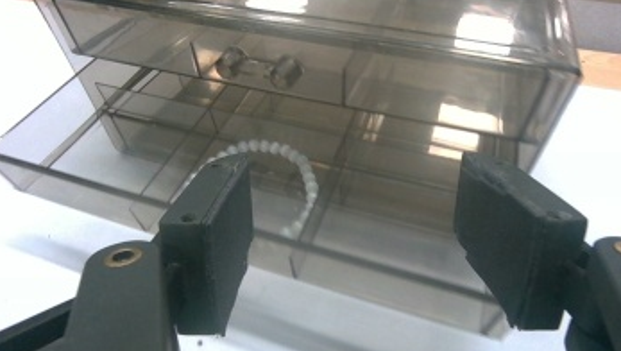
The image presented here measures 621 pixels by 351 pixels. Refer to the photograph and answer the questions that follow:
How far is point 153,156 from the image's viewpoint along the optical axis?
0.257 metres

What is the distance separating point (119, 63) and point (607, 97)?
1.100ft

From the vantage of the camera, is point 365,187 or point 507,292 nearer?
point 507,292

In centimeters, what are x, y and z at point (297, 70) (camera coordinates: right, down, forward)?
(-0.5, -4.3, 16.2)

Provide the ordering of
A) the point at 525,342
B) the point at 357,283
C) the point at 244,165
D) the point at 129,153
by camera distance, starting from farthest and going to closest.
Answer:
the point at 129,153 > the point at 525,342 > the point at 357,283 > the point at 244,165

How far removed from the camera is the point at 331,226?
0.701 ft

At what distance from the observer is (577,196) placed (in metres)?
0.223

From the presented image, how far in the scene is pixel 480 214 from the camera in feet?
0.304

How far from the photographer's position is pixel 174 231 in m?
0.075

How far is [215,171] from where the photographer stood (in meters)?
0.098

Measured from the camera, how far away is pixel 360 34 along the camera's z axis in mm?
144

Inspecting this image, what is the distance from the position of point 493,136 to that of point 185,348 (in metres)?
0.159

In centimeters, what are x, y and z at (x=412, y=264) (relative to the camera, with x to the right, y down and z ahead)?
(5.2, 4.5, 19.6)

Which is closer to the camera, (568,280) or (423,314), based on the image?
(568,280)

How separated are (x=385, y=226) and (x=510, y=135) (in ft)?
0.281

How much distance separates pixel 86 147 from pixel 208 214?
23.2cm

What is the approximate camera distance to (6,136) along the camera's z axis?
18.0cm
